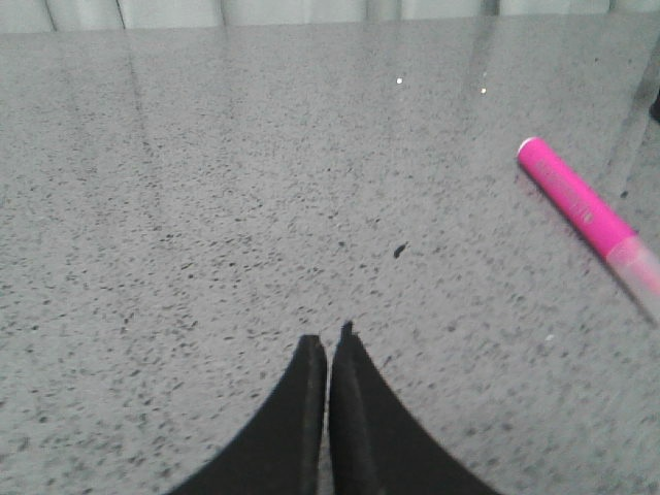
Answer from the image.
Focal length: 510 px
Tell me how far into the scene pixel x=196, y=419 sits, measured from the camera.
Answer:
15.6 cm.
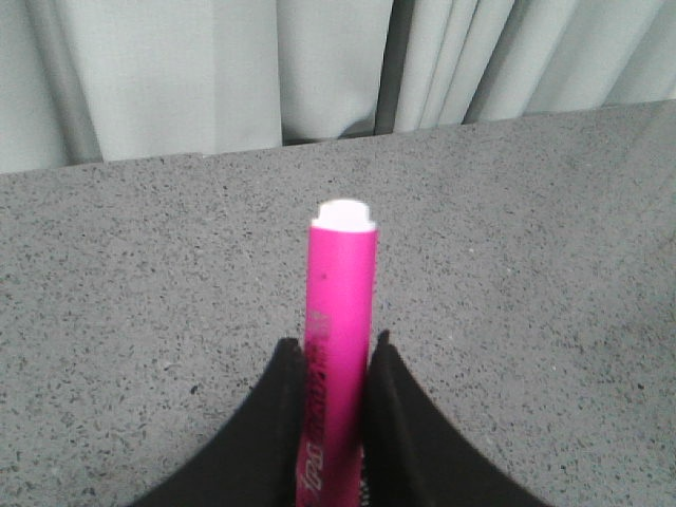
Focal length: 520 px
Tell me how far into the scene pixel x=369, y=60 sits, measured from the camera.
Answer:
41.4 cm.
